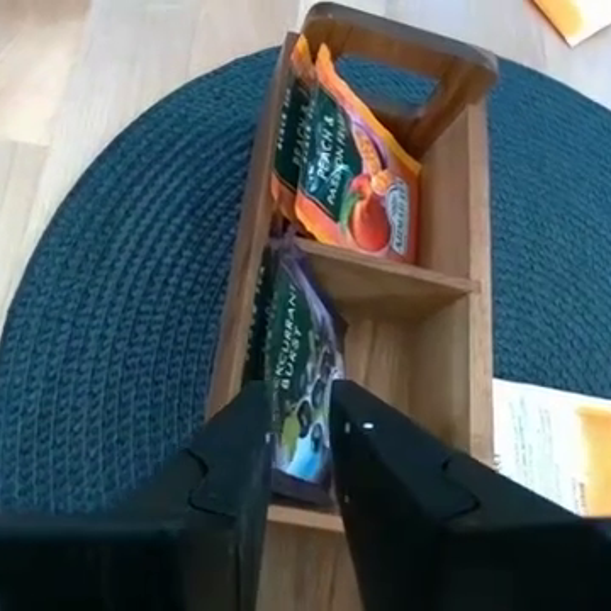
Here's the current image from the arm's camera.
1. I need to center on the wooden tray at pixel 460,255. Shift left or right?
right
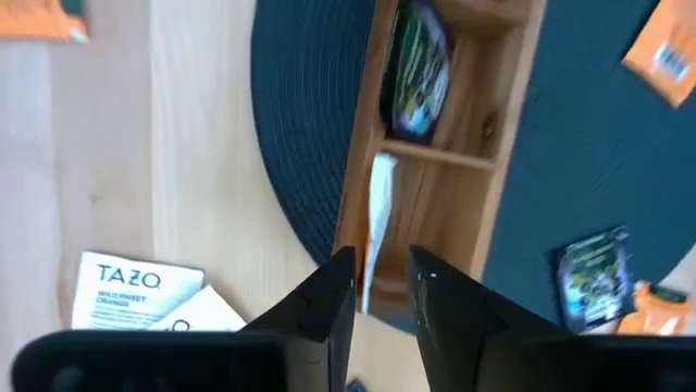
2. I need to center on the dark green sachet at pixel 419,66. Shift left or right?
right
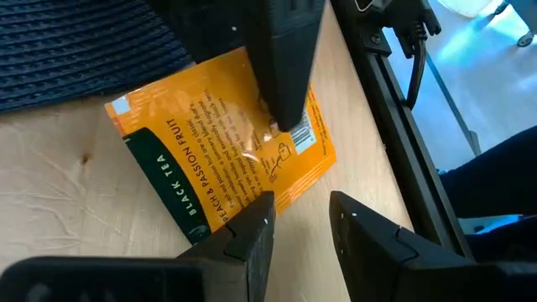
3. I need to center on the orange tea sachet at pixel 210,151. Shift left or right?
left
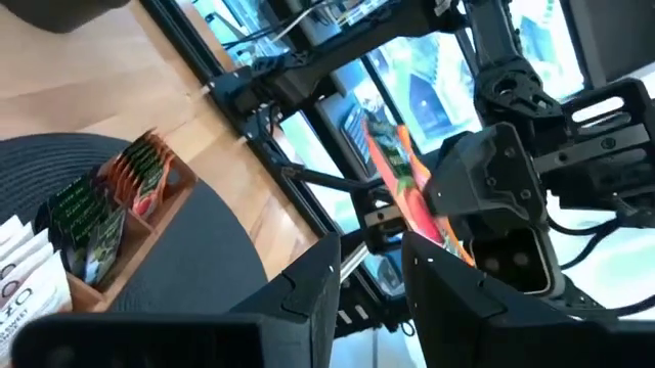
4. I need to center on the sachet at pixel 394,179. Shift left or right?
right
